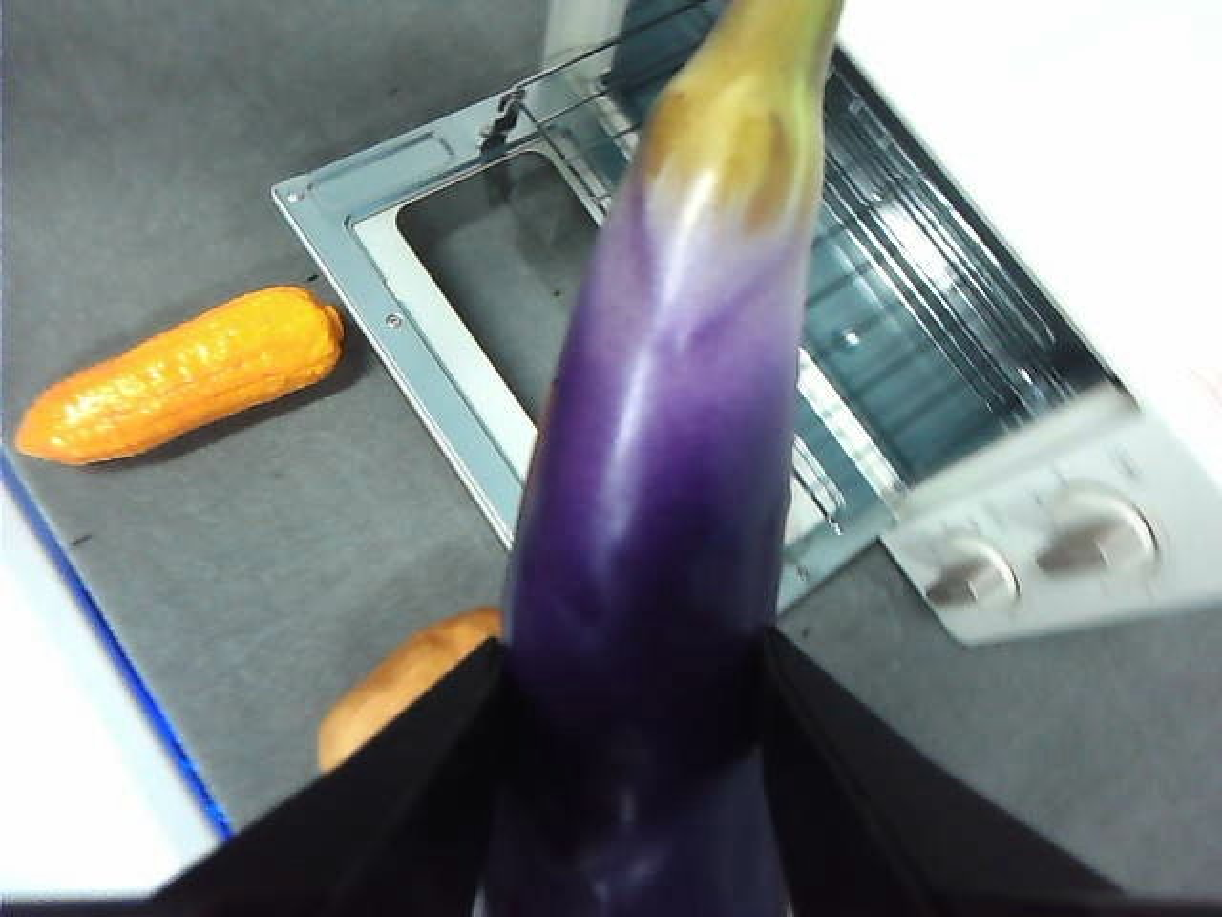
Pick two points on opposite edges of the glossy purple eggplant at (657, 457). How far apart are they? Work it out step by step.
True size ~ 3.1 cm
Opposite edges: (536, 450), (790, 466)
Size in pixels = sqrt((790 - 536)**2 + (466 - 450)**2) = 255 px
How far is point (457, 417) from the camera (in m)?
0.405
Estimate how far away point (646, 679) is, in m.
0.097
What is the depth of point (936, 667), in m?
0.442
